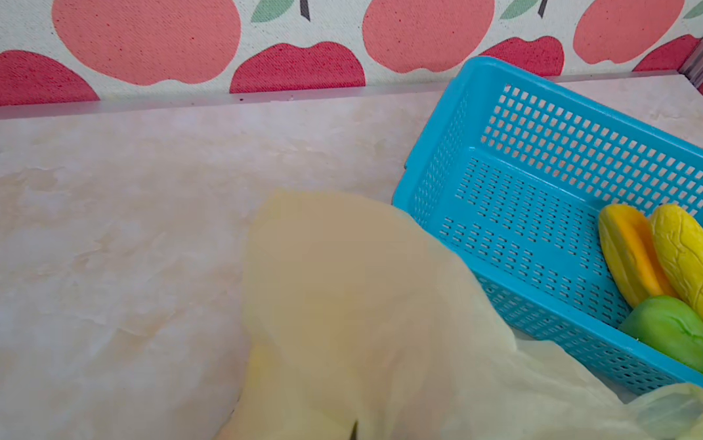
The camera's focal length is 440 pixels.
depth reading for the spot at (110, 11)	47 cm
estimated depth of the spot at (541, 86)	47 cm
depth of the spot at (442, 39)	59 cm
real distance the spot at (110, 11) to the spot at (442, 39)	40 cm
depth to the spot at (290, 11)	51 cm
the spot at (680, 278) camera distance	40 cm
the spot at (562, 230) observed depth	50 cm
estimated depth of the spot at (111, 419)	36 cm
